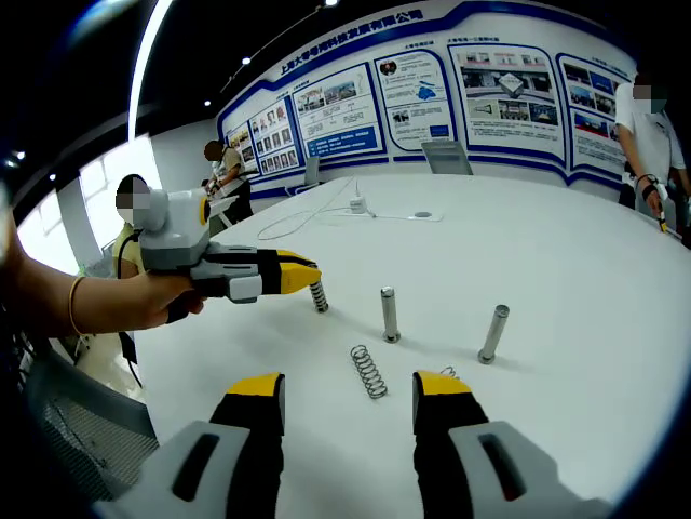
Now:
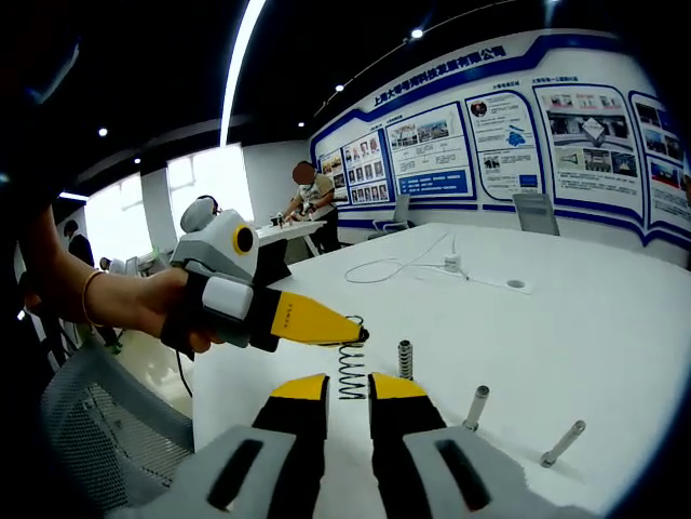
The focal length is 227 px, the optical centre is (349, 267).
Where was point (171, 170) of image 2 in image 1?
[84, 178]
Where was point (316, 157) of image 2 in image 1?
[224, 133]
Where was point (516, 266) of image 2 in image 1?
[424, 200]
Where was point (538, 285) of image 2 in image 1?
[446, 214]
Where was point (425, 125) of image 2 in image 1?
[333, 88]
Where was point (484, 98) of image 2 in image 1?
[394, 58]
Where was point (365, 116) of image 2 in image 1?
[271, 85]
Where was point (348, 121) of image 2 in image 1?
[254, 93]
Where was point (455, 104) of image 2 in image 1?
[363, 65]
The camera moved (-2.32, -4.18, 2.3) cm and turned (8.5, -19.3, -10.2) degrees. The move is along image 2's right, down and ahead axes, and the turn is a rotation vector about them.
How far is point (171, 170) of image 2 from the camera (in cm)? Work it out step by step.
Match in image 1: (84, 178)
Lens distortion: too large to triangulate
Depth by eye ≈ 307.2 cm
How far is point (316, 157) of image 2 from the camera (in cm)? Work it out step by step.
Match in image 1: (224, 133)
Lens distortion: too large to triangulate
Depth by eye ≈ 440.1 cm
